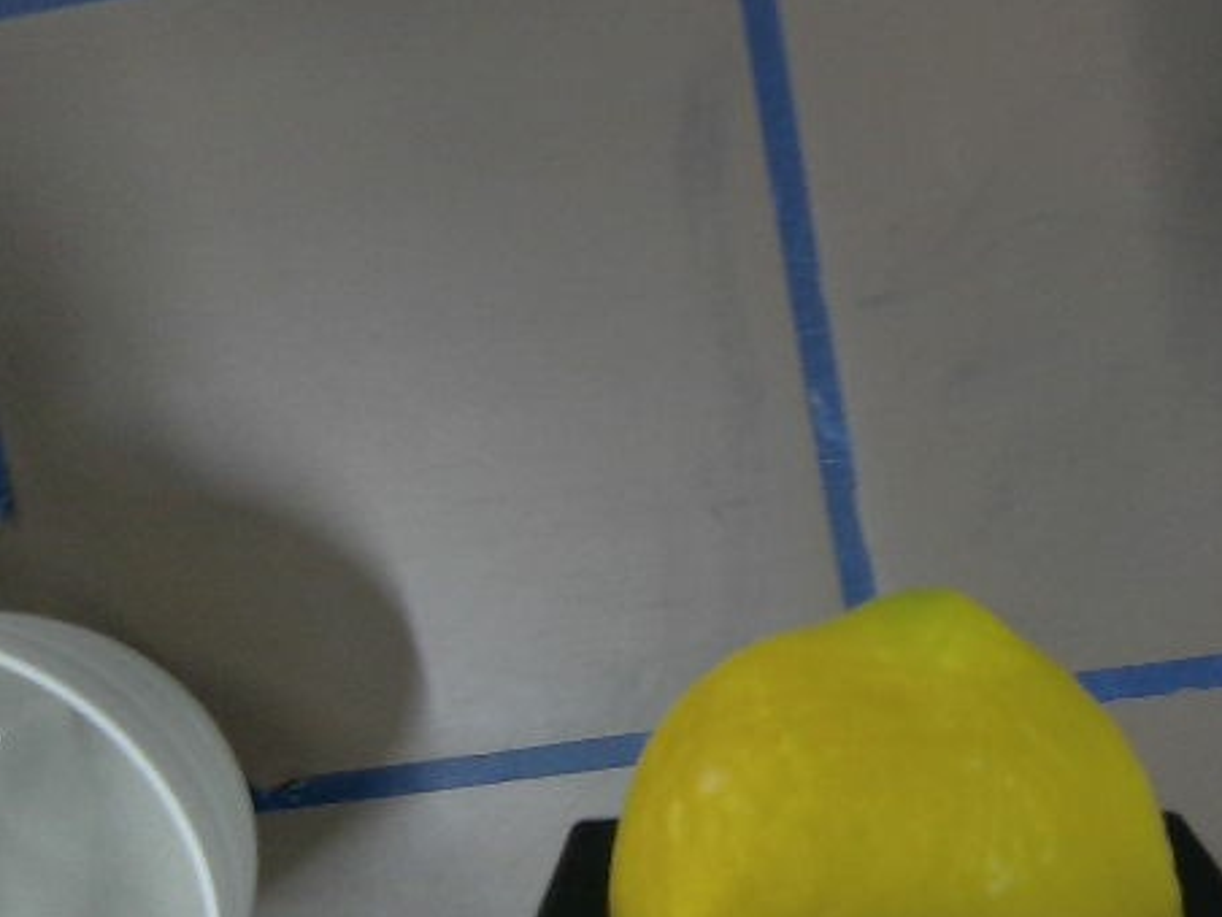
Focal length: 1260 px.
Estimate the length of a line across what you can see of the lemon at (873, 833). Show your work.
Real size ≈ 6.0 cm
Edge pixels: (620, 833), (1163, 833)
Size in the image = 1163 - 620 = 543 px
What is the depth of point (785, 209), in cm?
33.9
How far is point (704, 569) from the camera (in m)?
0.361
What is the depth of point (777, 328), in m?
0.345
